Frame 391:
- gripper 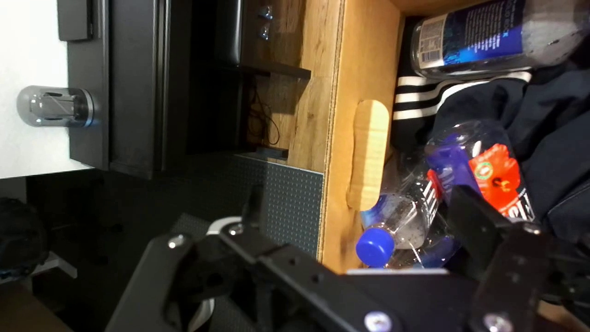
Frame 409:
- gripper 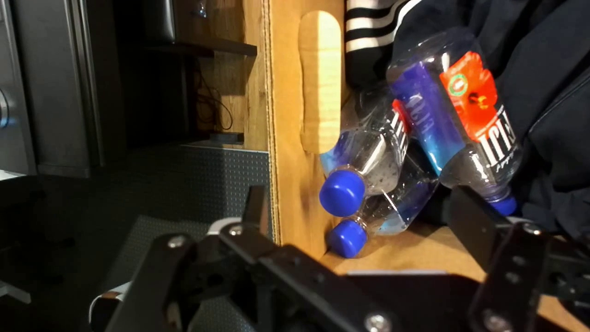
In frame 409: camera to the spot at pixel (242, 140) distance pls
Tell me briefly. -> Around 61.5in.
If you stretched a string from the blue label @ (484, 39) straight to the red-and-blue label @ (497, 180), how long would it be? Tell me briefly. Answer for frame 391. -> About 4.9in apart.
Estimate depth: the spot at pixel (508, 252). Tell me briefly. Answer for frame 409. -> Around 3.8in.
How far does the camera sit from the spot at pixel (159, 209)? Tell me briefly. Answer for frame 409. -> Around 72.2in.
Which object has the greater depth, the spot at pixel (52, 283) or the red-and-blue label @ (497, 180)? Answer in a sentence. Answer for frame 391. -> That would be the spot at pixel (52, 283).
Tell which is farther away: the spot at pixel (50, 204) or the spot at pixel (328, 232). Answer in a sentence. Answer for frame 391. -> That would be the spot at pixel (50, 204).
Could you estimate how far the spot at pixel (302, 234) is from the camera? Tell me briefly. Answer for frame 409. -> 10.3in from the camera.
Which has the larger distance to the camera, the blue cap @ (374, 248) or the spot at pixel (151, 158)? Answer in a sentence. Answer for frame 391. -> The spot at pixel (151, 158) is further away.
